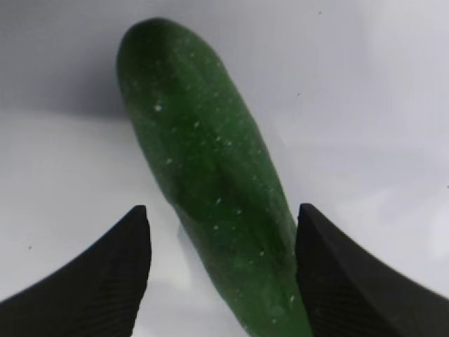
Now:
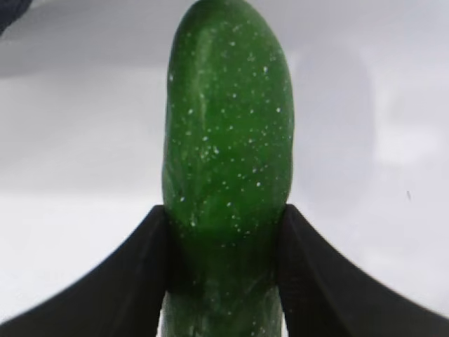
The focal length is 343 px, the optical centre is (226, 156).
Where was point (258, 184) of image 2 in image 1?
moved
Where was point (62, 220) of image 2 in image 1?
out of view
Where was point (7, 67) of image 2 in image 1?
out of view
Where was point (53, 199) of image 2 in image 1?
out of view
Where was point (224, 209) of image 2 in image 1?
moved
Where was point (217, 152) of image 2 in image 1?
moved
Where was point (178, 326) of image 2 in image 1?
moved
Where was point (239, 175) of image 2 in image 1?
moved
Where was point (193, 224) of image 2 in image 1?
moved
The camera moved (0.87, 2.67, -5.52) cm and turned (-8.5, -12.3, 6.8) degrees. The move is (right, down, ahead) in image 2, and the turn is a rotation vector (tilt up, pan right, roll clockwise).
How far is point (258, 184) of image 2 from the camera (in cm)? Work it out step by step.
Match in image 1: it moved, so can't triangulate
Estimated depth ≈ 10.1 cm
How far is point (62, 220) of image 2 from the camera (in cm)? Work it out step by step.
Match in image 1: out of view, so can't triangulate
Estimated depth ≈ 21.1 cm
